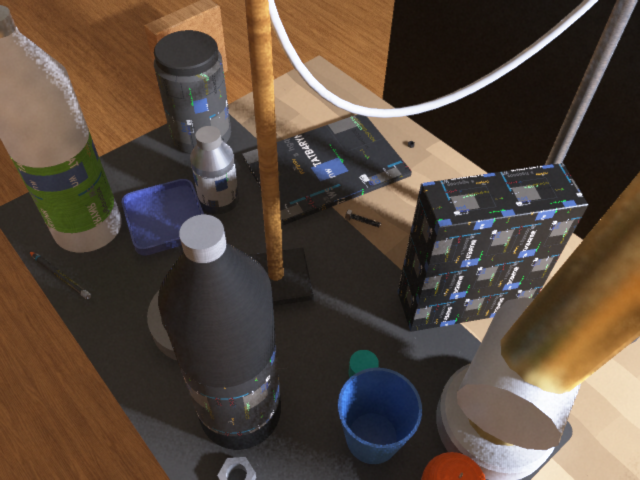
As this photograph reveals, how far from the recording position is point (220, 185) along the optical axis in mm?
791

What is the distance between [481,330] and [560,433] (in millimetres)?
232

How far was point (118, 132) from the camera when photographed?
1.981 m

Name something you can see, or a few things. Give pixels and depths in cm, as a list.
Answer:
- bottle (223, 335): 45.7 cm
- tray (160, 214): 82.8 cm

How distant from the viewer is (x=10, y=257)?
1.681 m

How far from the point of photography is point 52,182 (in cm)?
68.8

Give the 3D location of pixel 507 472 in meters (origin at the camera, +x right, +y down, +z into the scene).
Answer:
(0.182, 0.226, 0.604)

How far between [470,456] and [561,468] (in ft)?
0.348

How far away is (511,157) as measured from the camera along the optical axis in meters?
1.105

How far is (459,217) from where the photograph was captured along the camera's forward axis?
580mm

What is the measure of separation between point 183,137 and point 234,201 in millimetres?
126

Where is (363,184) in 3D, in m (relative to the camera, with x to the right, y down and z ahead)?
(0.060, -0.076, 0.857)

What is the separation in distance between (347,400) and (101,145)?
157.4cm

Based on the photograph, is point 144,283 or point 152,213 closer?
point 144,283

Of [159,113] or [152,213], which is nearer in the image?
[152,213]

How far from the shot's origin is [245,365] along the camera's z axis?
501 millimetres

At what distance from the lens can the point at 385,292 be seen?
2.505ft

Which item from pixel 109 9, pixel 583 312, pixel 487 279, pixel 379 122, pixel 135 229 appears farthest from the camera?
pixel 109 9
